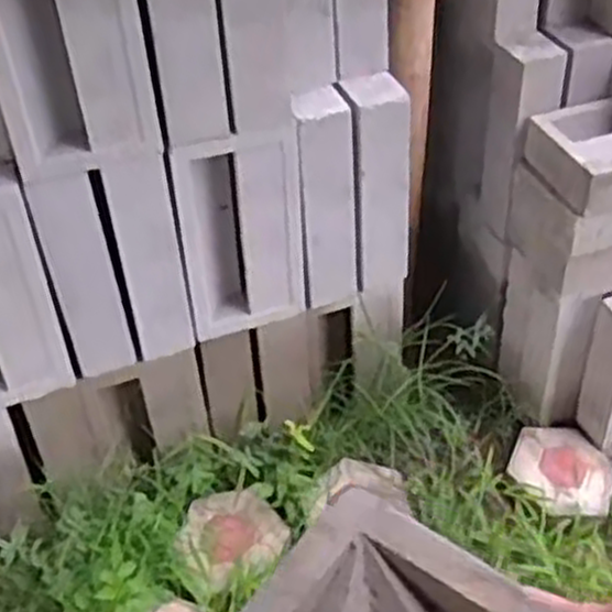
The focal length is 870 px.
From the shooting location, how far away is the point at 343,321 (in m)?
1.648

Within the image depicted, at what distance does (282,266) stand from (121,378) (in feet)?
1.078

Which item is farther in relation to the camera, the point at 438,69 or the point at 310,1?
the point at 438,69

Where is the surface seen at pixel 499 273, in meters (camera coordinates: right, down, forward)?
(0.383, -0.066, 1.704)

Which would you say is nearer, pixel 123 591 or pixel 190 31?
pixel 190 31

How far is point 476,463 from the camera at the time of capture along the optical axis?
1.713 metres

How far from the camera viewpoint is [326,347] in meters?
1.675

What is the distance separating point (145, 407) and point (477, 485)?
25.16 inches

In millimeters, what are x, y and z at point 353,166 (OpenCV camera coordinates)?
(79, -230, 1413)

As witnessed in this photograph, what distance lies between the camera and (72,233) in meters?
1.304

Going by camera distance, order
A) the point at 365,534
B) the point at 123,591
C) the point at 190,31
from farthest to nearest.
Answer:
1. the point at 123,591
2. the point at 190,31
3. the point at 365,534

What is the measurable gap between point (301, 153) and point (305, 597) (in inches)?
38.20

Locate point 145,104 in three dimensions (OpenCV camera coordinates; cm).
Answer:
(-21.8, -27.8, 118.4)

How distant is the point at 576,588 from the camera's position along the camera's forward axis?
1.530 m

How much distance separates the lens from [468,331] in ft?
5.468

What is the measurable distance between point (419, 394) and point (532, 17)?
714 millimetres

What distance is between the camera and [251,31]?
1162 millimetres

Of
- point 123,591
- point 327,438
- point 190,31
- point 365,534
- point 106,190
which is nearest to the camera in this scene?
point 365,534

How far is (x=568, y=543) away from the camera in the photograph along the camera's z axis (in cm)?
158.2

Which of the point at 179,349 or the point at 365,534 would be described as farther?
the point at 179,349

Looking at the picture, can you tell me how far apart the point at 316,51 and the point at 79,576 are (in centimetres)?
94.1

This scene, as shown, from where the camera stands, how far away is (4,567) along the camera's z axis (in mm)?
1514

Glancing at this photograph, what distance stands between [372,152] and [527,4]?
398 millimetres
